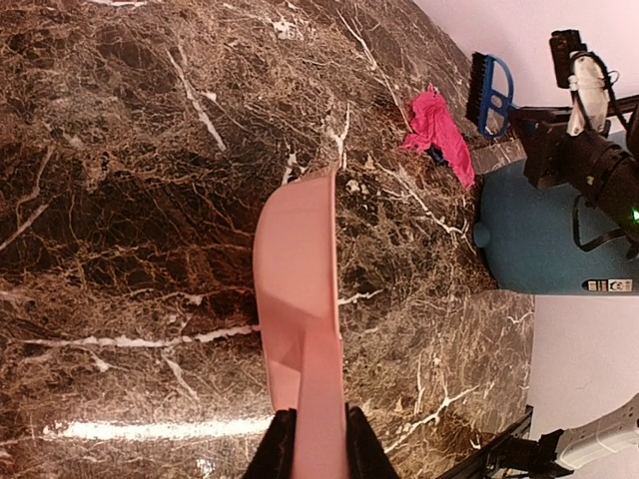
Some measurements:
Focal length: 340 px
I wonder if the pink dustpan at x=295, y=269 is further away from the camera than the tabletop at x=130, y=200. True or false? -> false
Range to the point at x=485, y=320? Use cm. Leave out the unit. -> 45.5
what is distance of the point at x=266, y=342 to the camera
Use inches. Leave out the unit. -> 5.3
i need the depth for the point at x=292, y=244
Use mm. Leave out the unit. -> 124
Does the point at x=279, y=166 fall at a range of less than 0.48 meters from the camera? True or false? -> true
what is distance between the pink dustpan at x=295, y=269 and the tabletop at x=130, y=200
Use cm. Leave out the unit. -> 12.1
